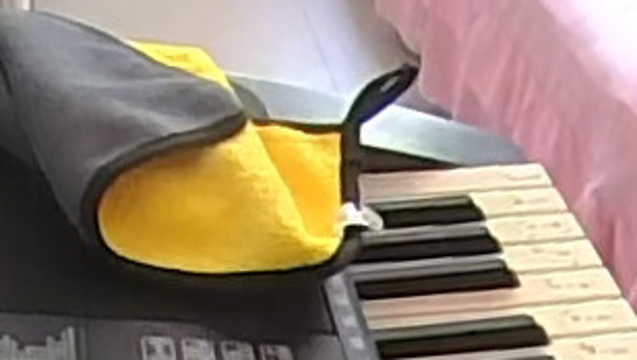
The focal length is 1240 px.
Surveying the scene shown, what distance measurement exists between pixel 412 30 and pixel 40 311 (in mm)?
1718

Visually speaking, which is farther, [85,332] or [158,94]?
[158,94]

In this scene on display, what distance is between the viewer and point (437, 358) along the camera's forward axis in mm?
554

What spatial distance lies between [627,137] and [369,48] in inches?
54.27

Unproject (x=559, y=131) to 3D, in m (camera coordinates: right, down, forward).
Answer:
(0.307, -0.062, 1.599)

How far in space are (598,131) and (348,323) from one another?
108.0 cm

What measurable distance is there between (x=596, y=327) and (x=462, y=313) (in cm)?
6.2

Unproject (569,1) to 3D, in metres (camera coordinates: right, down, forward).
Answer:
(0.319, -0.228, 1.597)

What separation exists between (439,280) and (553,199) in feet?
0.324

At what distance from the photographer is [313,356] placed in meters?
0.499

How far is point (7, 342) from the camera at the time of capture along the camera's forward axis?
0.458 meters

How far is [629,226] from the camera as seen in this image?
1.349 metres

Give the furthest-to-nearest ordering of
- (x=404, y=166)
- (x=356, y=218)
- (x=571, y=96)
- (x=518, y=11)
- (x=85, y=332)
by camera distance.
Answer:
(x=518, y=11)
(x=571, y=96)
(x=404, y=166)
(x=356, y=218)
(x=85, y=332)

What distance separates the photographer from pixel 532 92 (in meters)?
1.658

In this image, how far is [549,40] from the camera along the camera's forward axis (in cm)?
161.3

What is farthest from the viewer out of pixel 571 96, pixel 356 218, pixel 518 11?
pixel 518 11

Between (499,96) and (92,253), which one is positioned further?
(499,96)

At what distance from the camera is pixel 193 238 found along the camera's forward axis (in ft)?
1.692

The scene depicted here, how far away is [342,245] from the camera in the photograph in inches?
20.42

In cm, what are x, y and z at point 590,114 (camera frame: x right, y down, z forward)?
(33.5, -8.0, 154.9)

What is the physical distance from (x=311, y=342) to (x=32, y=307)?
0.372 ft

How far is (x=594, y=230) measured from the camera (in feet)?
4.945

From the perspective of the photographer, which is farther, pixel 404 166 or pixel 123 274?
pixel 404 166
